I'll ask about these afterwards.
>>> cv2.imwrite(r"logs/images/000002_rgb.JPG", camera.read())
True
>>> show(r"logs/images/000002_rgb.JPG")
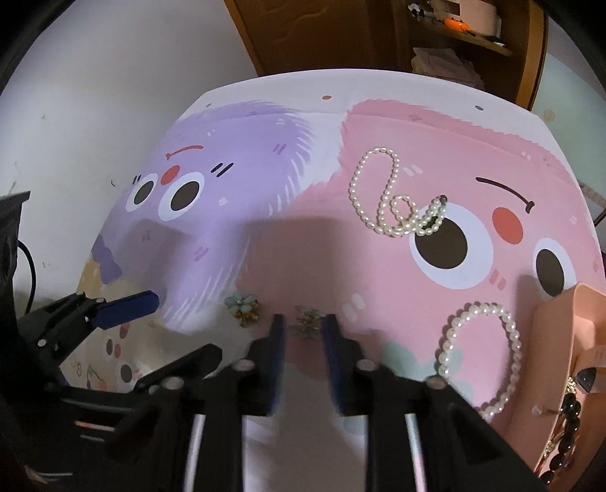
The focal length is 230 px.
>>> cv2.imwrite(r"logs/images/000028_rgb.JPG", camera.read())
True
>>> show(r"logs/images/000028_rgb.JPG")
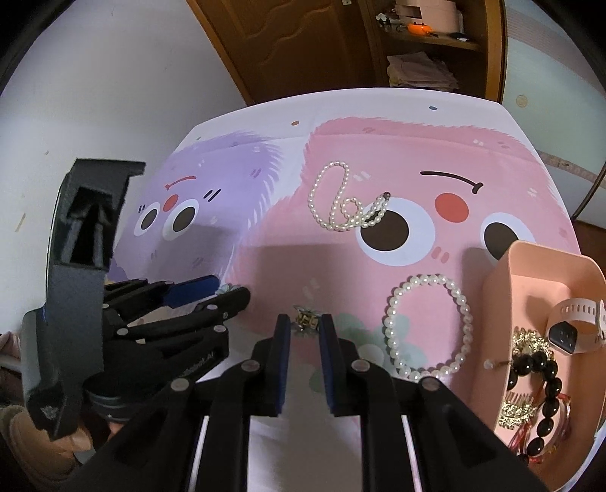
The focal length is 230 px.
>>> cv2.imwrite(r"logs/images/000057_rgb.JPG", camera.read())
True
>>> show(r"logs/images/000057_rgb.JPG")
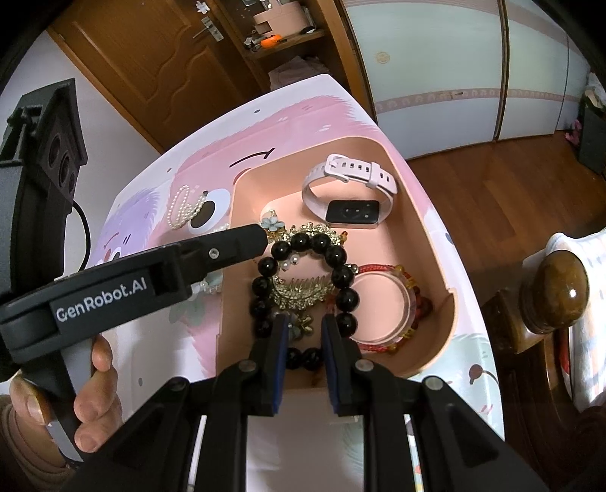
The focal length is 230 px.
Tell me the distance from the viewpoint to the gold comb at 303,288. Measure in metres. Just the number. 0.167
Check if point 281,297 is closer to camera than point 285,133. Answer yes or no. yes
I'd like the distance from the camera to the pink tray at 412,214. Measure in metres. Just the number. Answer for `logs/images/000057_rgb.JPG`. 0.125
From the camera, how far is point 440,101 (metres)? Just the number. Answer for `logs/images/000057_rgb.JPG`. 0.692
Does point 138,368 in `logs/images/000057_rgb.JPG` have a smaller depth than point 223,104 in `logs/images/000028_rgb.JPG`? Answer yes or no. yes
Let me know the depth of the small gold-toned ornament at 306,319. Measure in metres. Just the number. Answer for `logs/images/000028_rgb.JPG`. 0.135
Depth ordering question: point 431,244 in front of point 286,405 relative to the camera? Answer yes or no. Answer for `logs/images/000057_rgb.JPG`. yes
